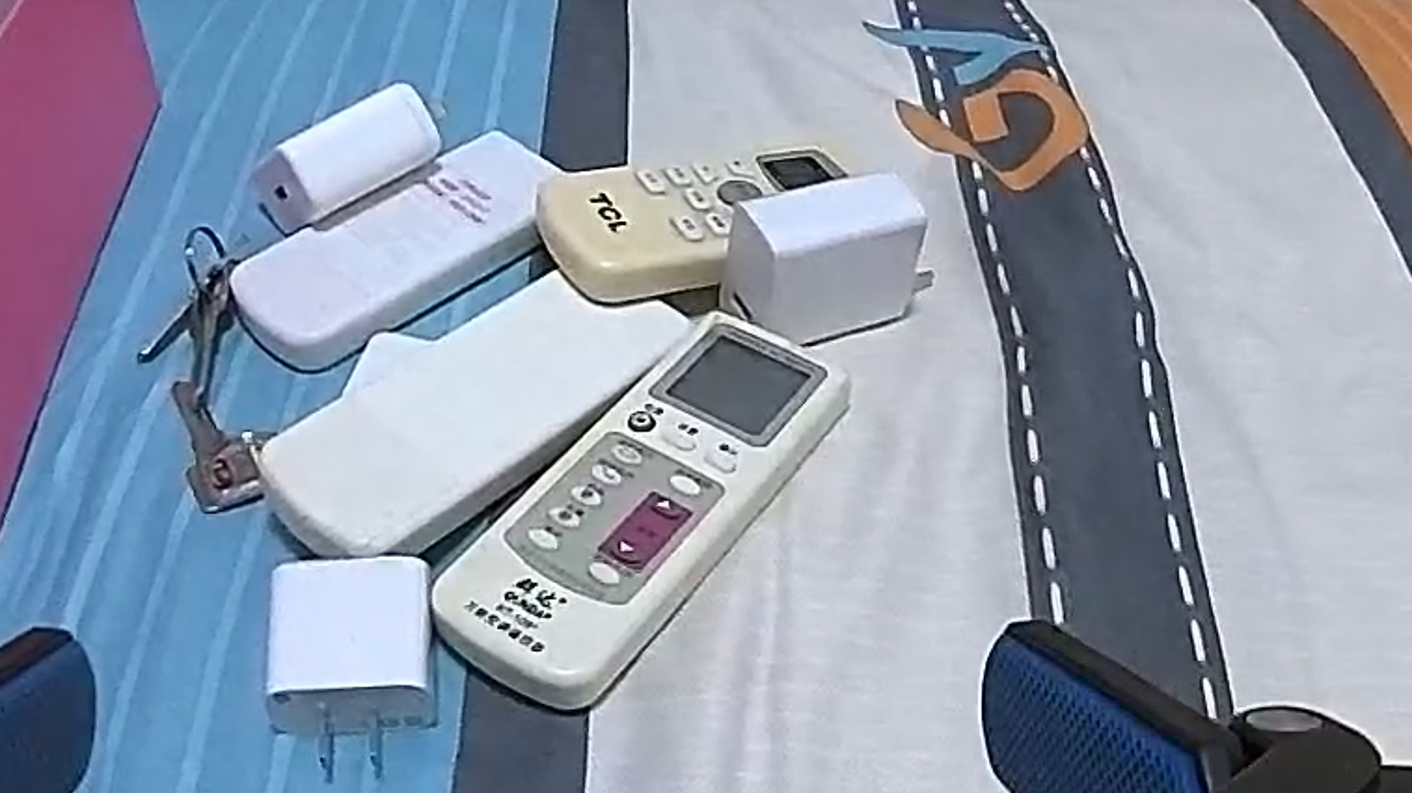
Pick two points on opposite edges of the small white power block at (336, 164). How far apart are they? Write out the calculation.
Physical size ≈ 7.2 cm
Opposite edges: (261, 205), (431, 113)
Apparent size = sqrt((431 - 261)^2 + (205 - 113)^2) = 193 px
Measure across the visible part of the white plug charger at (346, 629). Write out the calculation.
Physical size ≈ 4.8 cm
Opposite edges: (344, 561), (351, 732)
Apparent size = sqrt((351 - 344)^2 + (732 - 561)^2) = 171 px
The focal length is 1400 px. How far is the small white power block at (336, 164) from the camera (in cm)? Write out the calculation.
Distance = focal length * physical size / apparent size = 1400 * 7.2 / 193 = 52.2 cm
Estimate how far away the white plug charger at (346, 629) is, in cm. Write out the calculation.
Distance = focal length * physical size / apparent size = 1400 * 4.8 / 171 = 39.3 cm
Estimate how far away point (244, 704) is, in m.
0.377
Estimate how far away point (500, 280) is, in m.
0.498
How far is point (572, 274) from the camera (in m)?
0.464
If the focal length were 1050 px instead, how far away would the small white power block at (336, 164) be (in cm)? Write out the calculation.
Distance = focal length * physical size / apparent size = 1050 * 7.2 / 193 = 39.2 cm
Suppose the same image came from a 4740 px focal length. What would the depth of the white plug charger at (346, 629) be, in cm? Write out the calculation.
Distance = focal length * physical size / apparent size = 4740 * 4.8 / 171 = 133.1 cm
